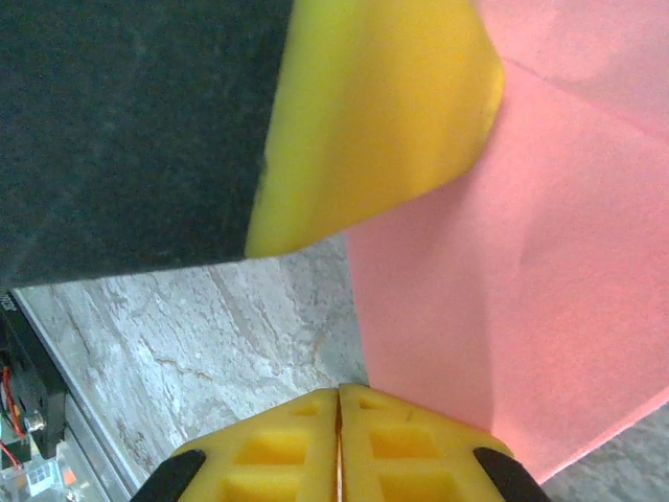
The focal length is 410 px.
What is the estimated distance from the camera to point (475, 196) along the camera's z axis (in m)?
0.068

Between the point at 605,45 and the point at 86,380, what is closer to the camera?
the point at 605,45

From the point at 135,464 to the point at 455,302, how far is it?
187 mm

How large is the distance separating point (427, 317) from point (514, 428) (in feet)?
0.080

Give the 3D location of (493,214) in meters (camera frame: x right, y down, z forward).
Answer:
(0.026, -0.006, 0.067)

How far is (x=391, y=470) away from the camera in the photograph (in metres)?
0.059

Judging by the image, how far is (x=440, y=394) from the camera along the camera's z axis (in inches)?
3.12

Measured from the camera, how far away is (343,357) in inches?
3.71

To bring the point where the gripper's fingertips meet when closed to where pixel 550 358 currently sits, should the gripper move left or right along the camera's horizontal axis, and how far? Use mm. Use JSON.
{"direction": "right", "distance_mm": 34}

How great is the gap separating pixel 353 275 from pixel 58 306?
209 millimetres

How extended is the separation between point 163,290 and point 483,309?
0.113m

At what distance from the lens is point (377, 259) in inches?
3.28

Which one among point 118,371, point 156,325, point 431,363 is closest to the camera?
point 431,363

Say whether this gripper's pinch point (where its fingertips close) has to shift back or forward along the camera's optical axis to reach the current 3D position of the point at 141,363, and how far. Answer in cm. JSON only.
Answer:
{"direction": "forward", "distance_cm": 7.2}

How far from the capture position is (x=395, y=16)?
0.035m

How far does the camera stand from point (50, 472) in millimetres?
270

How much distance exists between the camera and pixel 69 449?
258 millimetres

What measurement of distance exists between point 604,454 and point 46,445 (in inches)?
12.43

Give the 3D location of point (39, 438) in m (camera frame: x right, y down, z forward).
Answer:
(-0.196, 0.123, 0.266)

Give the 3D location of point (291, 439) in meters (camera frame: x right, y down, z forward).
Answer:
(-0.008, 0.033, 0.071)

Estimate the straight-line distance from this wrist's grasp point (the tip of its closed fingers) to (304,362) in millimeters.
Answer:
15

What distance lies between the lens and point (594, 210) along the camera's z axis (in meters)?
0.058

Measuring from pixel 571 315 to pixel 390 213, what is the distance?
35mm

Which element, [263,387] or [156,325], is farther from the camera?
[156,325]

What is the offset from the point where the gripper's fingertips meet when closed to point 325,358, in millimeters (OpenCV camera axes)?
(-4, -10, 5)

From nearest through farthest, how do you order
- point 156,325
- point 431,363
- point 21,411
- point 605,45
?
1. point 605,45
2. point 431,363
3. point 156,325
4. point 21,411
